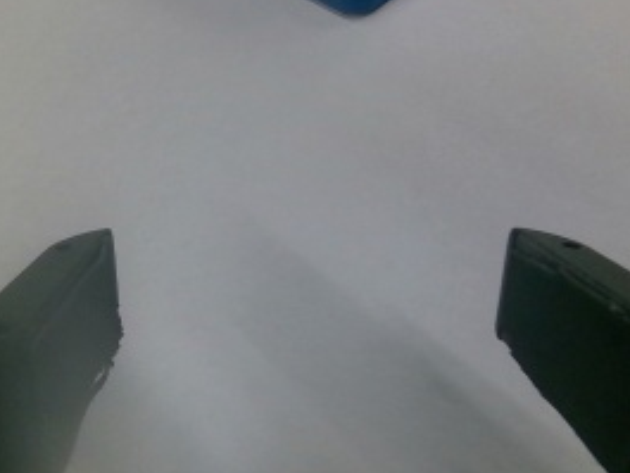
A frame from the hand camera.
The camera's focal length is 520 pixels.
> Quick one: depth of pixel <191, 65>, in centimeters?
Approximately 19.4 centimeters.
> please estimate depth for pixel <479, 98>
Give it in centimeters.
Estimated at 17.5 centimeters.
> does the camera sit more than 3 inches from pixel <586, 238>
Yes.
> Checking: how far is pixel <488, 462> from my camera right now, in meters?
I'd say 0.124 meters.
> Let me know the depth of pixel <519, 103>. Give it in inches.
It's roughly 6.8 inches from the lens.
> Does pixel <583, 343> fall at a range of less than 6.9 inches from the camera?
Yes.
